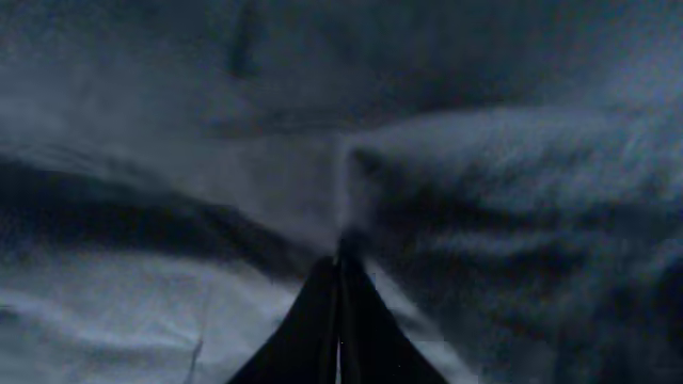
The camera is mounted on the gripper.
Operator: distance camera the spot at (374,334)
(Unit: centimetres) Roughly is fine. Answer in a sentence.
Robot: Seen from the camera, the spot at (374,334) lies at a depth of 6 centimetres.
